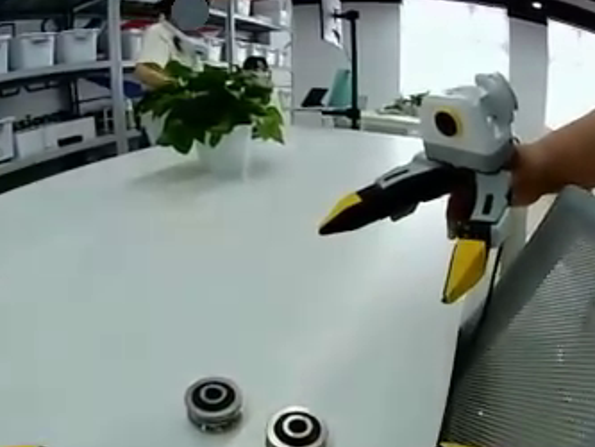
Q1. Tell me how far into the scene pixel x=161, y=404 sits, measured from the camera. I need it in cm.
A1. 25.3 cm.

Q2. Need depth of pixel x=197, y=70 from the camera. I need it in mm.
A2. 928 mm.

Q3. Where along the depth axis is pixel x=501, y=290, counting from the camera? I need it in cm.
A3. 34.3 cm.

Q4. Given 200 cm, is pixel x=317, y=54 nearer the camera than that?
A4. No.

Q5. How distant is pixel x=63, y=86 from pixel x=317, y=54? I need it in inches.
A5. 156.4 in.

